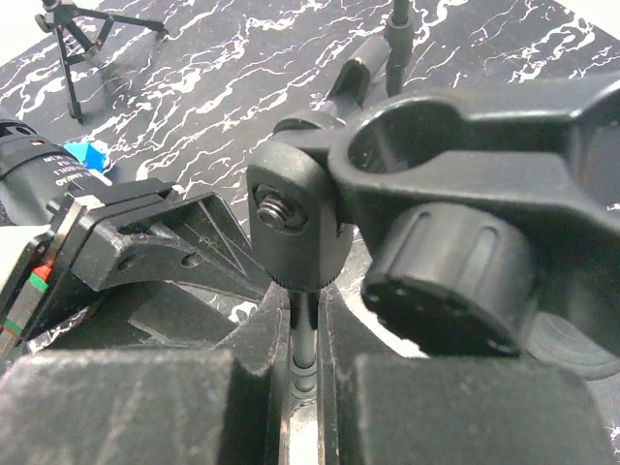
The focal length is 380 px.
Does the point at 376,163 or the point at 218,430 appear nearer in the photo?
the point at 218,430

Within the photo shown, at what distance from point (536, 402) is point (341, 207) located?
0.173 ft

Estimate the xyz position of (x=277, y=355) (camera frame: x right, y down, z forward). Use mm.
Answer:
(-7, 26, 83)

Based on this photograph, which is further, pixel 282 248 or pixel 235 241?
pixel 235 241

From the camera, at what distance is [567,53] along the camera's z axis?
1.415ft

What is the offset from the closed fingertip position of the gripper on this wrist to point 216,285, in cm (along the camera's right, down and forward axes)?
(-4.5, 0.4, 3.8)

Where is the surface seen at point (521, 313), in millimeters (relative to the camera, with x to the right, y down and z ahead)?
(27, 10, 47)

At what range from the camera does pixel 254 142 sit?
0.451 m

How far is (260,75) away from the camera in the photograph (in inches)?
19.06

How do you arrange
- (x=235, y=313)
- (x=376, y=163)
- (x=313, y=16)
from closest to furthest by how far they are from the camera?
(x=376, y=163) < (x=235, y=313) < (x=313, y=16)

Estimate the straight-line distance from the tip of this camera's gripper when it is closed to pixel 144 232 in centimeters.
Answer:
7.1

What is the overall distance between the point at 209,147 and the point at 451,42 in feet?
1.055

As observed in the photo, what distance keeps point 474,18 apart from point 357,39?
145 mm

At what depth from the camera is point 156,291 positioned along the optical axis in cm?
21.5

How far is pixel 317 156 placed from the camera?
0.248 ft

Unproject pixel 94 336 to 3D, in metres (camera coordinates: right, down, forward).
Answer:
(-0.098, 0.046, 0.171)

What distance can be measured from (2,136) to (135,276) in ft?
0.318

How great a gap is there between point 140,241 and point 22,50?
0.630m

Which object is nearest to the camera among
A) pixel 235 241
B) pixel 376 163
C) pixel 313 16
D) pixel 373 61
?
pixel 376 163

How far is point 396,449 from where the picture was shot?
0.036 meters

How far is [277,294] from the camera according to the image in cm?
12.1

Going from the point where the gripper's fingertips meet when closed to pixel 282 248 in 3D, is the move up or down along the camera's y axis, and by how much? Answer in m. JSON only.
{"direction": "up", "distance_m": 0.017}

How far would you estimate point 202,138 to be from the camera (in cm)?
46.3

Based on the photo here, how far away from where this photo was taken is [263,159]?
7.7 centimetres

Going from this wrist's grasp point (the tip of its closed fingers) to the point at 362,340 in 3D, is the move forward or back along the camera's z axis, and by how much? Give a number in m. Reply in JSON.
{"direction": "back", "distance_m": 0.063}

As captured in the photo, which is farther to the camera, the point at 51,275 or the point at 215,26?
the point at 215,26

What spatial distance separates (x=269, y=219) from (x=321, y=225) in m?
0.012
